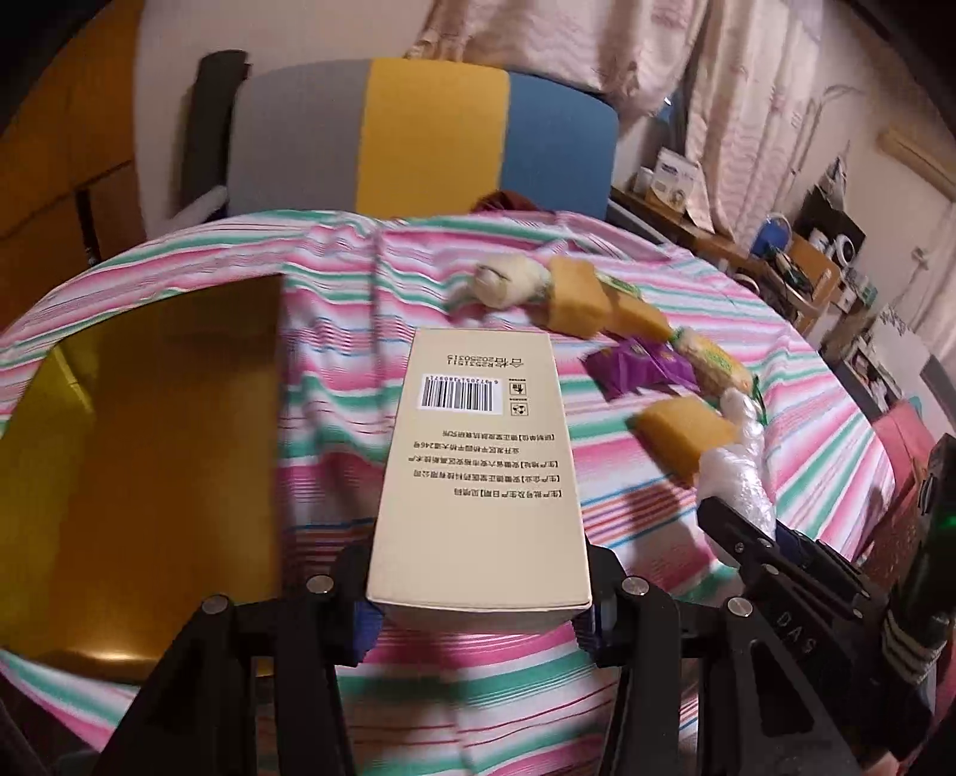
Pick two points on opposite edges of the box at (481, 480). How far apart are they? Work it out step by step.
True size ≈ 4.9 cm
Opposite edges: (383, 480), (576, 480)
Apparent size = 576 − 383 = 193 px
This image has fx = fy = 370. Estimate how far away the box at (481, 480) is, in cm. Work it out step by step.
Distance = focal length × true size / apparent size = 370 × 4.9 / 193 = 9.4 cm
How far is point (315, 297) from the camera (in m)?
0.287
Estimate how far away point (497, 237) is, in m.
0.450
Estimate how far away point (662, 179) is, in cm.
100.4
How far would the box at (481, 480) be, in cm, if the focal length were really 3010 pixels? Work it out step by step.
Distance = focal length × true size / apparent size = 3010 × 4.9 / 193 = 76.4 cm
